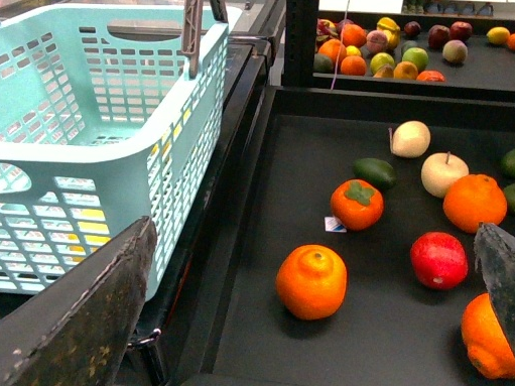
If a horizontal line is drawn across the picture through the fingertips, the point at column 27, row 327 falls below it.
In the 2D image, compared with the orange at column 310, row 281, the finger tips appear higher.
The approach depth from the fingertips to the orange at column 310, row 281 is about 26.0 centimetres.
